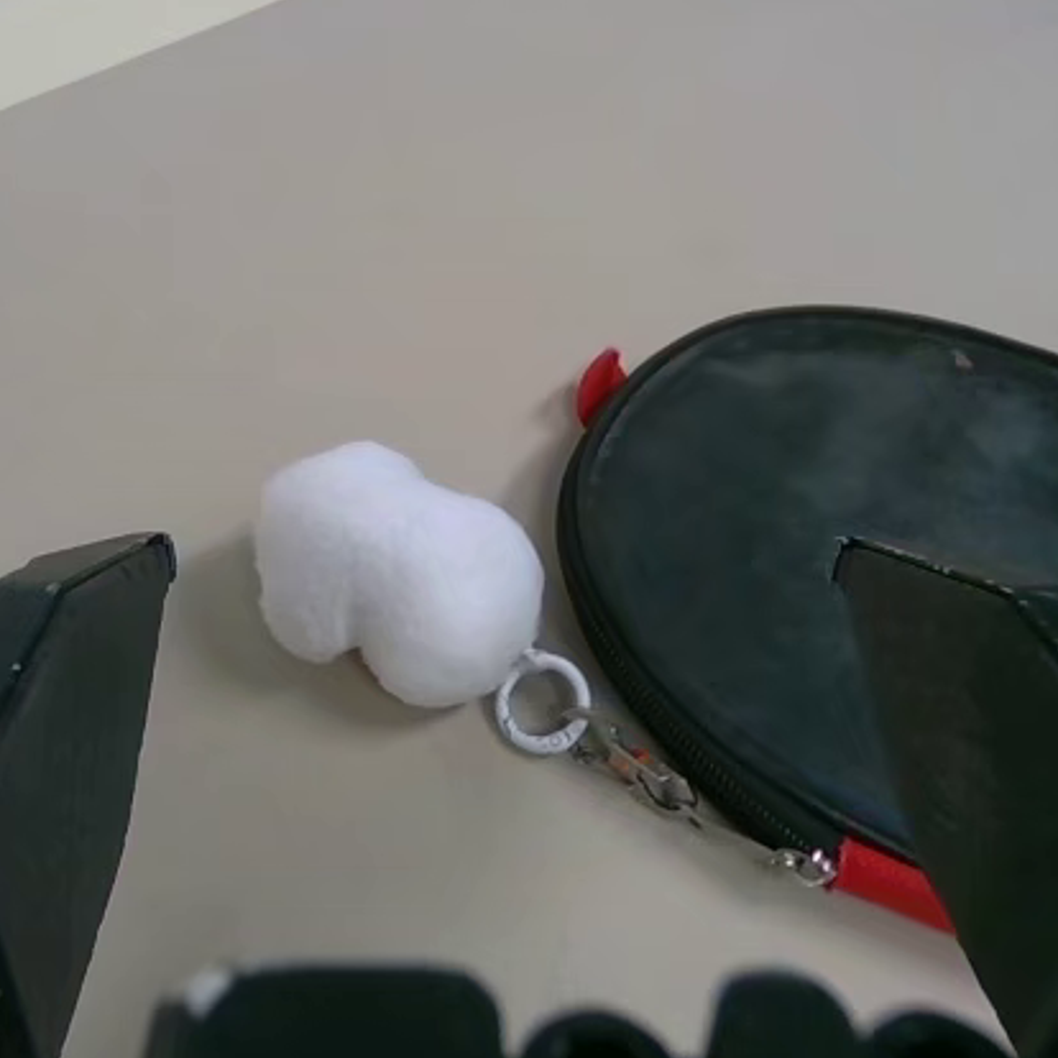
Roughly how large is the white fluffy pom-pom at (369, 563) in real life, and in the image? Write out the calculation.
Actual span: about 6.3 cm
Edges: (258, 517), (536, 633)
Span in pixels = sqrt((536 - 258)^2 + (633 - 517)^2) = 301 px
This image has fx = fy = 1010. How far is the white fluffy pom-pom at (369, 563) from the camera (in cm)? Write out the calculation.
Distance = focal length * actual span / span in pixels = 1010 * 6.3 / 301 = 21.1 cm
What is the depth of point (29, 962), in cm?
6.6
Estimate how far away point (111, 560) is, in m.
0.087
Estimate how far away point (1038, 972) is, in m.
0.071
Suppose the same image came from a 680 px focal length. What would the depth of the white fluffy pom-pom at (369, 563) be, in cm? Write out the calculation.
Distance = focal length * actual span / span in pixels = 680 * 6.3 / 301 = 14.2 cm
